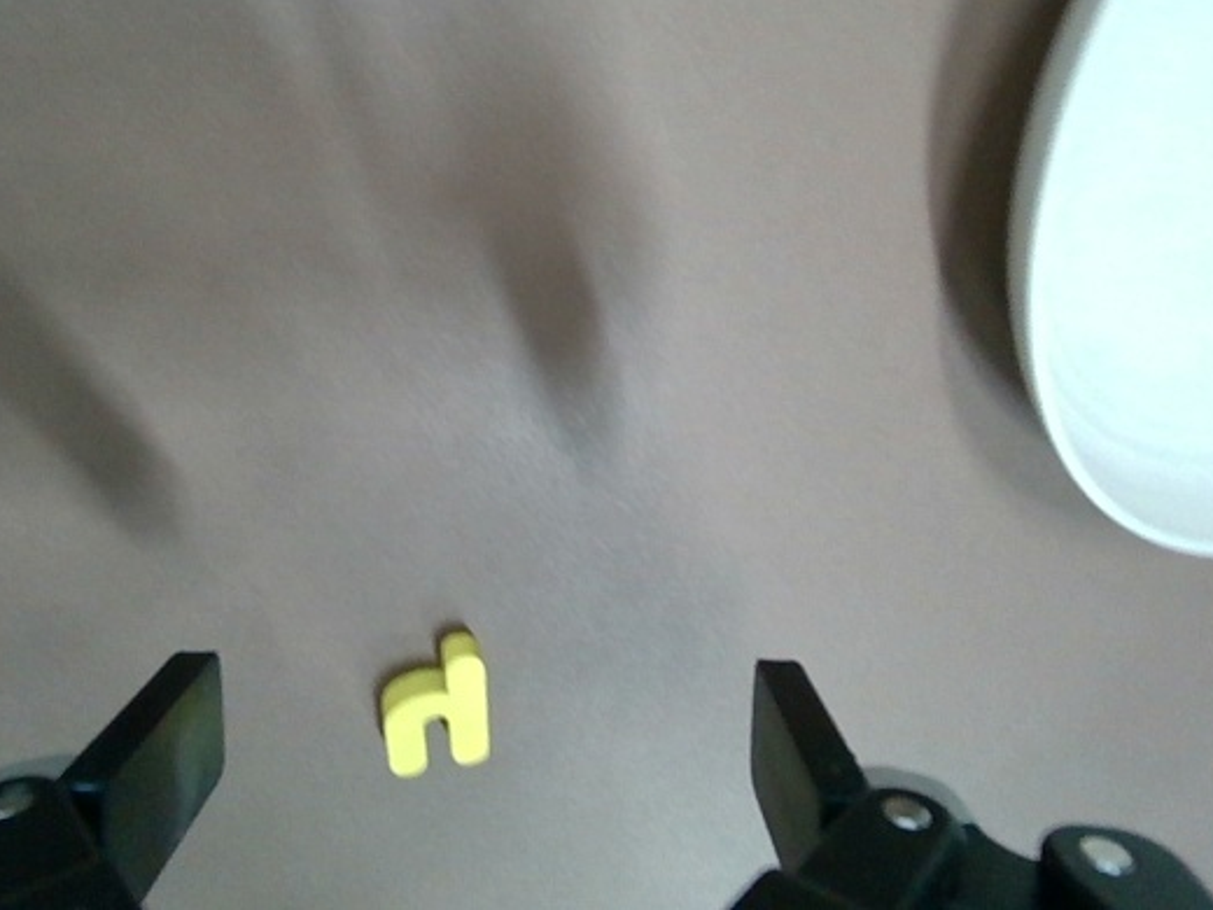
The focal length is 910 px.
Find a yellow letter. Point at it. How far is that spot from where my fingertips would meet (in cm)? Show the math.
Where the fingertips would meet: pixel (489, 701), depth ≈ 16.4 cm
Yellow letter: pixel (449, 689), depth ≈ 19.9 cm
Forward = object depth − fingertip depth = 19.9 − 16.4 = 3.5 cm
Right of the fingertips ≈ -1.1 cm
Down from the fingertips ≈ 1.0 cm
Total distance = √(forward² + right² + down²) = √(3.5² + (-1.1)² + 1.0²) = 3.8 cm
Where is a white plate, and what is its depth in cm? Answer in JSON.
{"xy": [1148, 215], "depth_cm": 19.0}
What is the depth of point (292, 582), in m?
0.187
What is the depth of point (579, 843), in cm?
24.5
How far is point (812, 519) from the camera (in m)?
0.213
